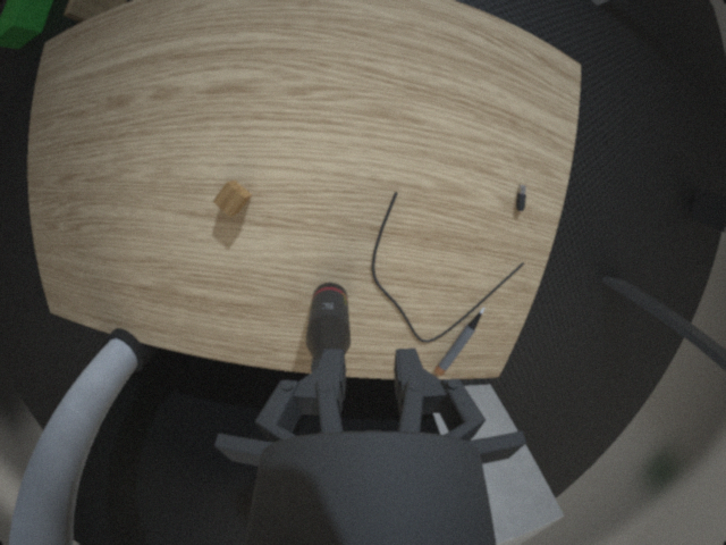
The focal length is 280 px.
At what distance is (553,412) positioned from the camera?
1.767 meters

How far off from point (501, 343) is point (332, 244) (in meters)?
0.330

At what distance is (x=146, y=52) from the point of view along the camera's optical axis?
21.5 centimetres

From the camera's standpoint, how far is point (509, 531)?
0.628 metres

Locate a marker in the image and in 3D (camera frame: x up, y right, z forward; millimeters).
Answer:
(458,345), at (-112, 147, 404)

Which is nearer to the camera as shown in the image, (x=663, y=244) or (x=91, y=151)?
(x=91, y=151)

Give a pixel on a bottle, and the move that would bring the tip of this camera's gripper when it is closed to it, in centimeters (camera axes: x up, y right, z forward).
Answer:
(328, 321), offset (-0.9, -3.8, 15.1)

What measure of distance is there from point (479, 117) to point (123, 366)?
64.9 cm

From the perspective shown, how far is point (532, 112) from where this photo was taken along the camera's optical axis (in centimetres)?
29.4

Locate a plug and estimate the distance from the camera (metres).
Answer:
[521, 199], 0.330 metres

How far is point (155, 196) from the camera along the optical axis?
0.975 feet

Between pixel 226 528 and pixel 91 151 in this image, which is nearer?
pixel 91 151

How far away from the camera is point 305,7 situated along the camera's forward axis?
22.7 centimetres

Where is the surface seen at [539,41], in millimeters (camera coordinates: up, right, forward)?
(335, 256, 250)

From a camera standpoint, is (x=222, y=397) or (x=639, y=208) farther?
(x=639, y=208)

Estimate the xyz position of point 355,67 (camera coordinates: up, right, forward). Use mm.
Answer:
(238, -9, 266)

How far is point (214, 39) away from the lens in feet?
0.751

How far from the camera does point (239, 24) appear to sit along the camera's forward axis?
0.226 metres

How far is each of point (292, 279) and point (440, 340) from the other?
9.46 inches

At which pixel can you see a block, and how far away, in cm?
(231, 198), 28.5 cm

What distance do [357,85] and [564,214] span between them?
4.323ft
